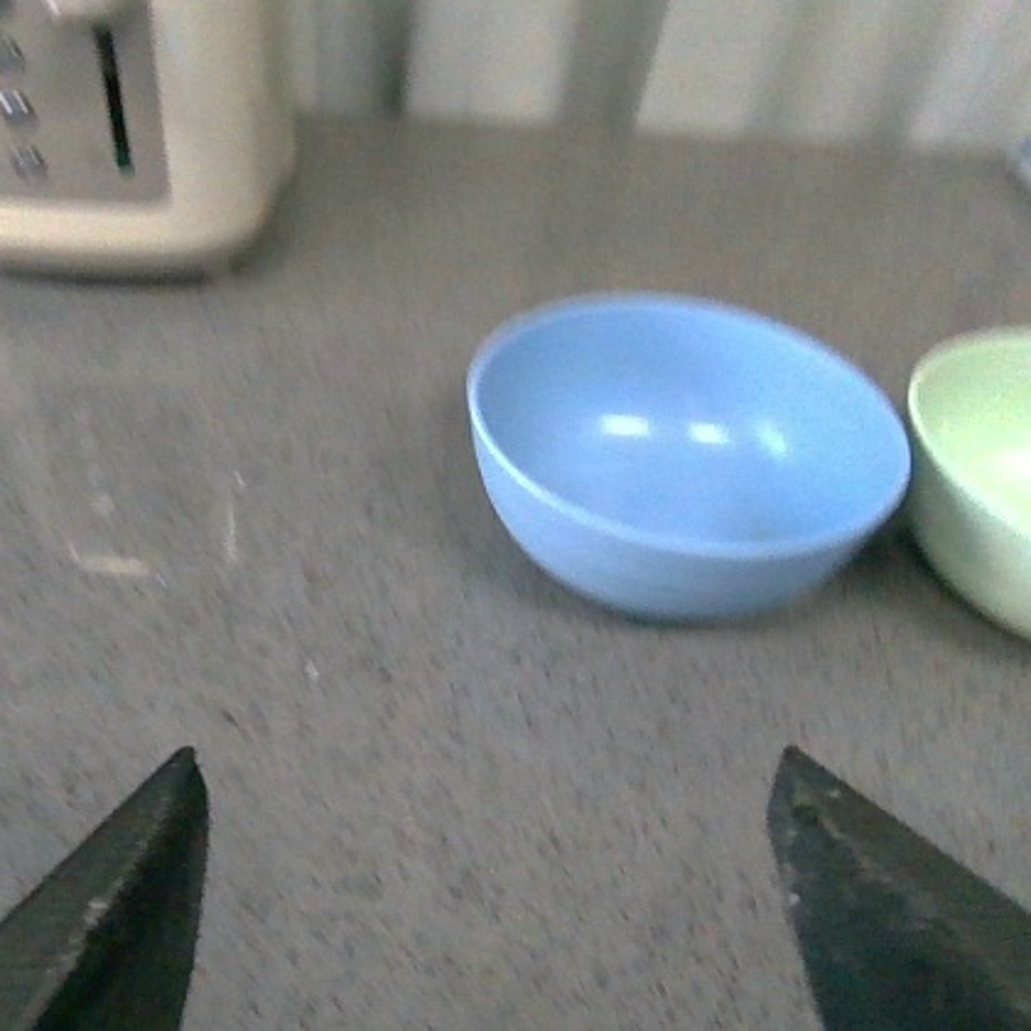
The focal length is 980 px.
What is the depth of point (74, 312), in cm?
44.4
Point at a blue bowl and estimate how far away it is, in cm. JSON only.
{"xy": [691, 462], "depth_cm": 35.3}
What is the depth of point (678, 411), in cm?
35.8
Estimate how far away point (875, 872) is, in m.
0.081
